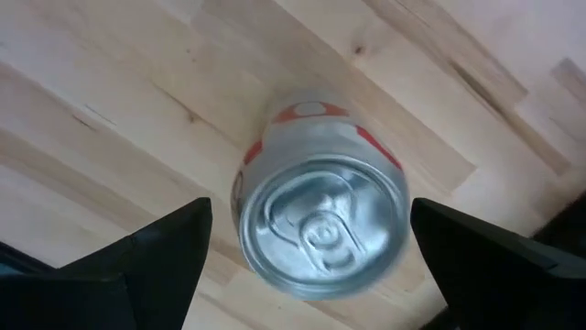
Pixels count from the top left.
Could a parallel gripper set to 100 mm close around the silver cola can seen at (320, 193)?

yes

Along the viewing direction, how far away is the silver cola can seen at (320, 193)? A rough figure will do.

9 cm

